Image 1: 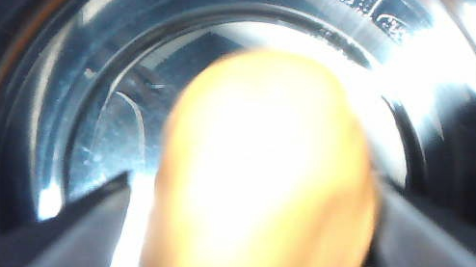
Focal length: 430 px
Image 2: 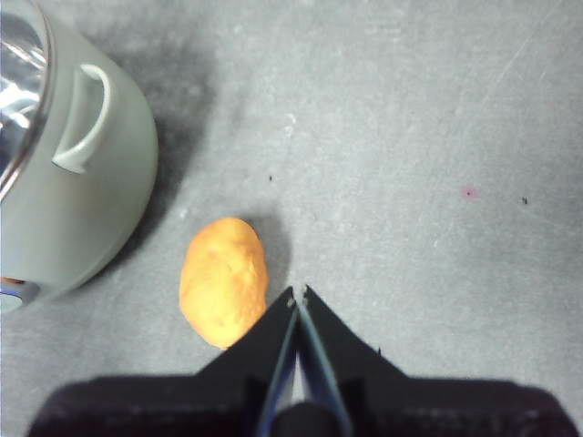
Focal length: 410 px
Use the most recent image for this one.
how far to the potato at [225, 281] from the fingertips Looks like 15.7 cm.
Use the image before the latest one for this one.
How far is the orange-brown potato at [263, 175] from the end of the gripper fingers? 3.9 cm away.
